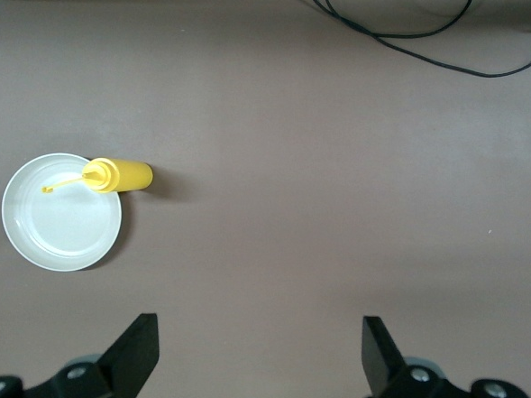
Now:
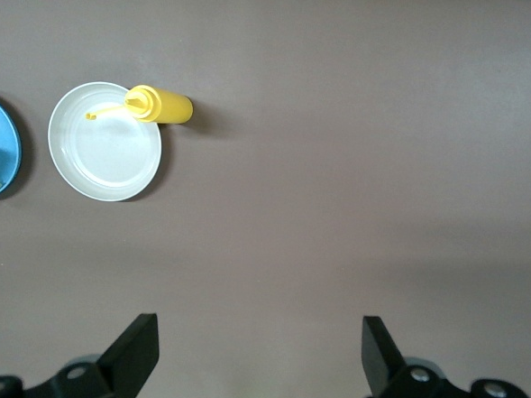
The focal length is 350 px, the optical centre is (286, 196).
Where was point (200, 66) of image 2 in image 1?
[159, 134]
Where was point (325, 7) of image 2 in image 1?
[275, 79]
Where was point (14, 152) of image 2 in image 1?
out of view
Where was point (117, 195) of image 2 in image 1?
[76, 264]
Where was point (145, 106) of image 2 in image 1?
[103, 178]
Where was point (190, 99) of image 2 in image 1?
[150, 166]
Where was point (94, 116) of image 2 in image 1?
[50, 189]
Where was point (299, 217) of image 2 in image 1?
[263, 275]
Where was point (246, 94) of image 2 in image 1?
[205, 159]
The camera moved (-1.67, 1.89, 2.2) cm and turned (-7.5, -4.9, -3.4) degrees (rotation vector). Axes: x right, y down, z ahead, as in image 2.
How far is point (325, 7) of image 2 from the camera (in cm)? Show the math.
Same point in image 1: (275, 79)
Lens distortion: small
With the camera's turn undone = (275, 79) rotated by (7.5, 4.9, 3.4) degrees = (314, 26)
Disparity in y = 26 - 7 = 19 px
Pixels from centre = 26 - 196 = -170 px
Depth = (focal length * move down - pixels from centre * move ahead) / disparity = (350 * 1.89 - (-170) * 2.2) / 19 = (661.5 - (-374)) / 19 = 1035.5 / 19 = 54.5 cm
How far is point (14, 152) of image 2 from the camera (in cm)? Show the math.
Same point in image 1: out of view, so can't triangulate
Estimated depth ≈ 61.7 cm
